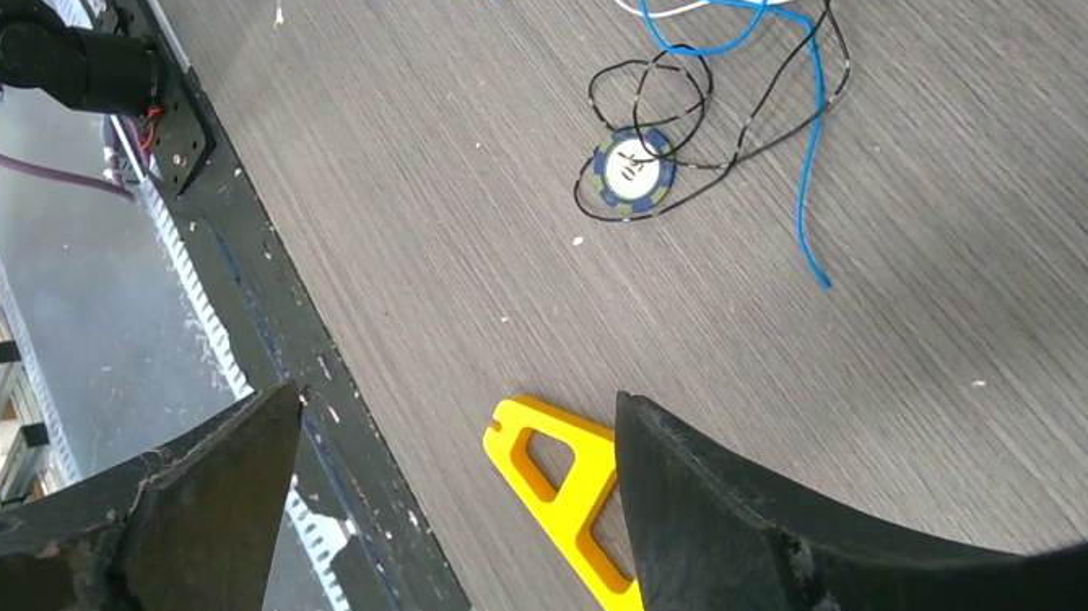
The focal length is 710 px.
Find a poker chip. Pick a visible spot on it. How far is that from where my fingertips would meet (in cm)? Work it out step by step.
Where the fingertips would meet: at (452, 405), depth ≈ 14.9 cm
Poker chip: at (633, 173), depth ≈ 32.3 cm
Ahead = object depth - fingertip depth = 32.3 - 14.9 = 17.4 cm
Right of the fingertips ≈ 7.9 cm
Down from the fingertips ≈ -8.7 cm
Straight-line distance = sqrt(ahead^2 + right^2 + down^2) = sqrt(17.4^2 + 7.9^2 + (-8.7)^2) = 21.0 cm
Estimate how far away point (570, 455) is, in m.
0.365
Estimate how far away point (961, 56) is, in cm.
24.3
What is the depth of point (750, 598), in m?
0.080
